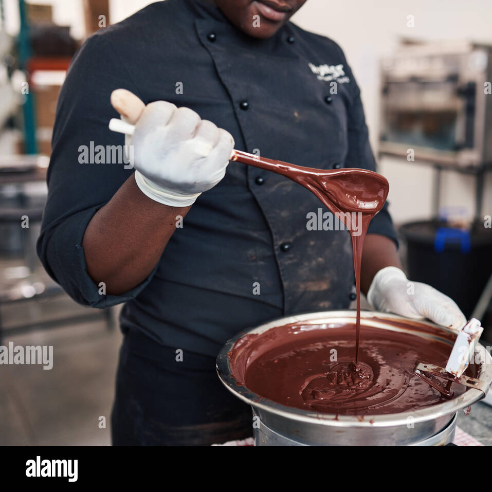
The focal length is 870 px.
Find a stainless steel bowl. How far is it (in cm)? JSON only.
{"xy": [354, 424], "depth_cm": 96.7}
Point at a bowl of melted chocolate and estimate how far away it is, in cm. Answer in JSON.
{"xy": [347, 378], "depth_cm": 115.1}
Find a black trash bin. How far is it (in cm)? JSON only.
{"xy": [454, 257], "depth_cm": 279.6}
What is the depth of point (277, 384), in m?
1.144
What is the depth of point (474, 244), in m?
2.750
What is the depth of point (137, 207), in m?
1.113
